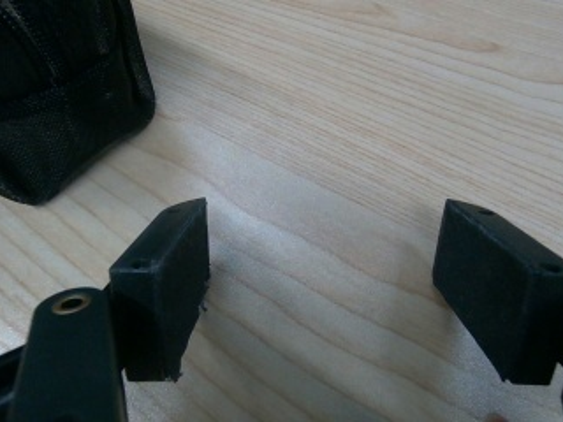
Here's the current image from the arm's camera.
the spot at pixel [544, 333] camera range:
6.4cm
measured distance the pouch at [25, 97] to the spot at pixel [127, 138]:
3.6cm
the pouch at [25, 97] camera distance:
9.8cm
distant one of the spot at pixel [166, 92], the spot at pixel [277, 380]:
the spot at pixel [166, 92]
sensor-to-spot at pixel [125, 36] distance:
11.2cm
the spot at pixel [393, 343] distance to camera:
9.7cm
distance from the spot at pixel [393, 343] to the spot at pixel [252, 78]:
10.4cm
